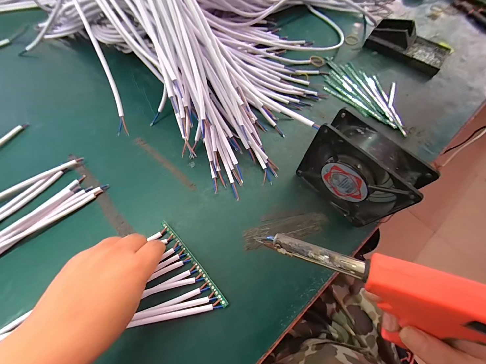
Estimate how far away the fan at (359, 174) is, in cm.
27.0
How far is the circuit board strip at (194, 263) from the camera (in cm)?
27.2
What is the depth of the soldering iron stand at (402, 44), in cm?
44.3
